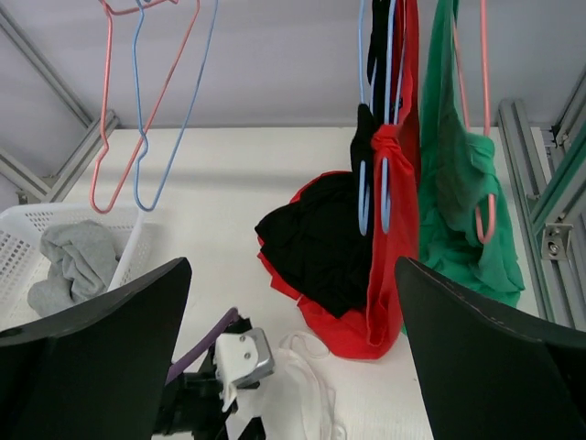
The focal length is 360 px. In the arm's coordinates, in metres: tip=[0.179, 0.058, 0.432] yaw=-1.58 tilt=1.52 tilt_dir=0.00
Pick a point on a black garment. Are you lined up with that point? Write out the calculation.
Black garment: pixel (316, 247)
Where the gripper would land if it went straight down: (352, 417)
Error right in the picture ≈ -0.033 m
Error up in the picture ≈ 0.238 m
Picture right, in the arm's axes = (cos(yaw), sin(yaw)) = (cos(-1.58), sin(-1.58)) = (-0.009, -1.000)
Picture up, in the arm's axes = (-sin(yaw), cos(yaw)) = (1.000, -0.009)
Move = error right × picture right + error up × picture up = -0.033 × (-0.009, -1.000) + 0.238 × (1.000, -0.009) = (0.238, 0.031) m
Target = tip + move = (0.179, 0.058) + (0.238, 0.031) = (0.417, 0.089) m
Distance to move = √(0.238² + 0.031²) = 0.240 m
Lined up (within 0.02 m)? 0.240 ≥ 0.02, so no
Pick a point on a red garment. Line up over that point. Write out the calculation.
Red garment: pixel (371, 338)
Where the gripper would land if it went straight down: (352, 417)
Error right in the picture ≈ 0.035 m
Error up in the picture ≈ 0.079 m
Picture right, in the arm's axes = (cos(yaw), sin(yaw)) = (cos(-1.58), sin(-1.58)) = (-0.009, -1.000)
Picture up, in the arm's axes = (-sin(yaw), cos(yaw)) = (1.000, -0.009)
Move = error right × picture right + error up × picture up = 0.035 × (-0.009, -1.000) + 0.079 × (1.000, -0.009) = (0.079, -0.036) m
Target = tip + move = (0.179, 0.058) + (0.079, -0.036) = (0.258, 0.022) m
Distance to move = √(0.079² + (-0.036)²) = 0.087 m
Lined up already (within 0.02 m)? 0.087 ≥ 0.02, so no
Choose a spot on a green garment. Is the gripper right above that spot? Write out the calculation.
Green garment: pixel (459, 176)
Where the gripper would land if it went straight down: (352, 417)
Error right in the picture ≈ 0.135 m
Error up in the picture ≈ 0.170 m
Picture right, in the arm's axes = (cos(yaw), sin(yaw)) = (cos(-1.58), sin(-1.58)) = (-0.009, -1.000)
Picture up, in the arm's axes = (-sin(yaw), cos(yaw)) = (1.000, -0.009)
Move = error right × picture right + error up × picture up = 0.135 × (-0.009, -1.000) + 0.170 × (1.000, -0.009) = (0.169, -0.137) m
Target = tip + move = (0.179, 0.058) + (0.169, -0.137) = (0.348, -0.079) m
Distance to move = √(0.169² + (-0.137)²) = 0.218 m
Lined up (within 0.02 m)? 0.218 ≥ 0.02, so no
